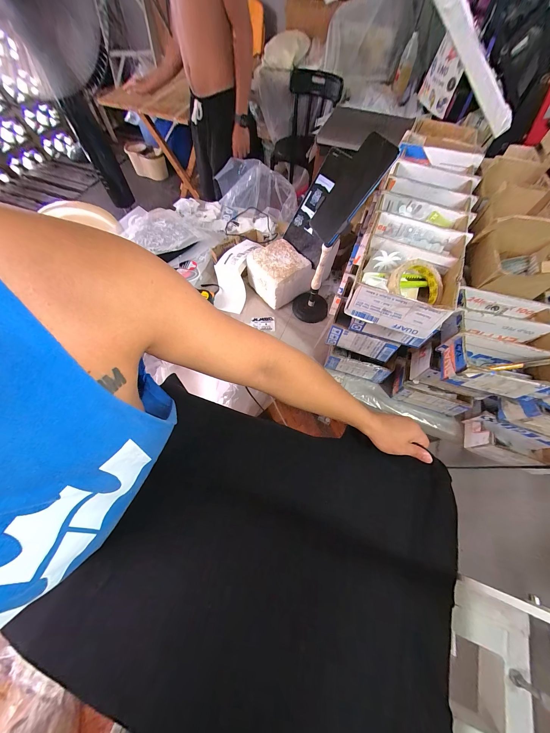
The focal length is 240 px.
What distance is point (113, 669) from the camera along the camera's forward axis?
31.9cm

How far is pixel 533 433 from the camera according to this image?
50.7 centimetres

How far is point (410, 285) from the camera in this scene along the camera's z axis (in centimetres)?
43.6

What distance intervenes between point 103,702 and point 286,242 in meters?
0.928

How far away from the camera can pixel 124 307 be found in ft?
0.642

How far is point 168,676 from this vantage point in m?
0.325

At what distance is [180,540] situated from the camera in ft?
1.339

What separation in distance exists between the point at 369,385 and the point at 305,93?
262.1 centimetres

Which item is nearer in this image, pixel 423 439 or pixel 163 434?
pixel 163 434

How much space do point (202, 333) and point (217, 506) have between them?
33.2 centimetres

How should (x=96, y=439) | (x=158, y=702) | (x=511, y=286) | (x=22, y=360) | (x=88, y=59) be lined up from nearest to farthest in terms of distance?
(x=22, y=360) < (x=96, y=439) < (x=158, y=702) < (x=511, y=286) < (x=88, y=59)

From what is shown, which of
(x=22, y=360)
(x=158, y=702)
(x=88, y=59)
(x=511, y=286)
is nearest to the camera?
(x=22, y=360)

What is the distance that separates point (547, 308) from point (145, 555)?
0.836 m

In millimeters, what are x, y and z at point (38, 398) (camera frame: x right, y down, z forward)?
(-162, 22, 165)

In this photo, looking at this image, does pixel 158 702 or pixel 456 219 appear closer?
pixel 158 702

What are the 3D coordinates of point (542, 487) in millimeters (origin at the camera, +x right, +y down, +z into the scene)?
(605, 274, 546)

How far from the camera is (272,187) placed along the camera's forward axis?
3.897 feet

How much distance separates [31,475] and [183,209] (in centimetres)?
107.3

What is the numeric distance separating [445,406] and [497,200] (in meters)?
0.450

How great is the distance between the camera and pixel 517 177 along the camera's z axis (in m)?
0.525

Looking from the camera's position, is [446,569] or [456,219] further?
[456,219]

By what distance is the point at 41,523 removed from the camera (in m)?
0.201

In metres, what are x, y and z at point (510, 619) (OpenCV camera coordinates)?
(0.422, 0.455, 0.433)
